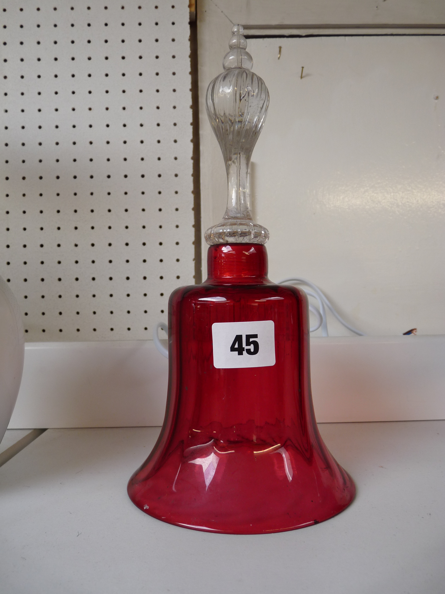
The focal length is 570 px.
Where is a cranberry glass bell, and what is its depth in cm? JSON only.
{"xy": [238, 367], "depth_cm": 35.9}
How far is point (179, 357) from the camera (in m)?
0.386
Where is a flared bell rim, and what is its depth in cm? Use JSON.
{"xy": [251, 528], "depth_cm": 33.9}
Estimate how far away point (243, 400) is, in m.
0.363
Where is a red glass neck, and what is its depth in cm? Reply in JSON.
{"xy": [237, 264], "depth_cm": 37.7}
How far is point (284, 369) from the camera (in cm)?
37.2
